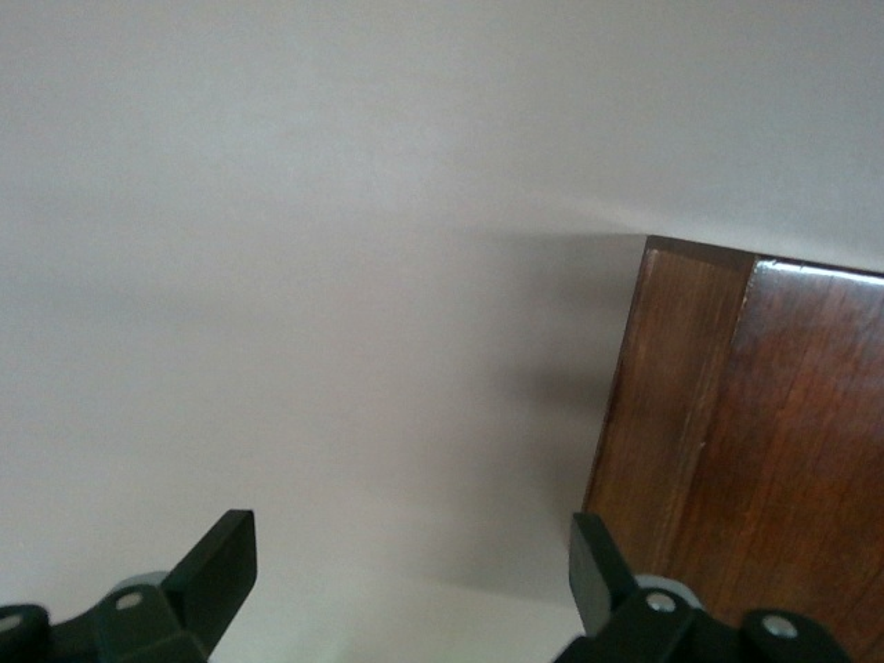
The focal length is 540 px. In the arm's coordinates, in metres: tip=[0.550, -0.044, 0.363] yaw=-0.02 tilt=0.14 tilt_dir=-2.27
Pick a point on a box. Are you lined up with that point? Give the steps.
Box: at (746, 442)
Spot straight below the gripper: (468, 327)
Error right in the image ≈ 0.172 m
Error up in the image ≈ -0.032 m
Image right, in the arm's axes = (cos(yaw), sin(yaw)) = (cos(-0.02), sin(-0.02)) = (1.000, -0.020)
Image up, in the arm's axes = (-sin(yaw), cos(yaw)) = (0.020, 1.000)
Move = error right × image right + error up × image up = 0.172 × (1.000, -0.020) + (-0.032) × (0.020, 1.000) = (0.171, -0.035) m
New position = tip + move = (0.550, -0.044) + (0.171, -0.035) = (0.721, -0.079) m
Distance to move = √(0.171² + (-0.035)²) = 0.175 m
Lined up (within 0.02 m)? 0.175 ≥ 0.02, so no
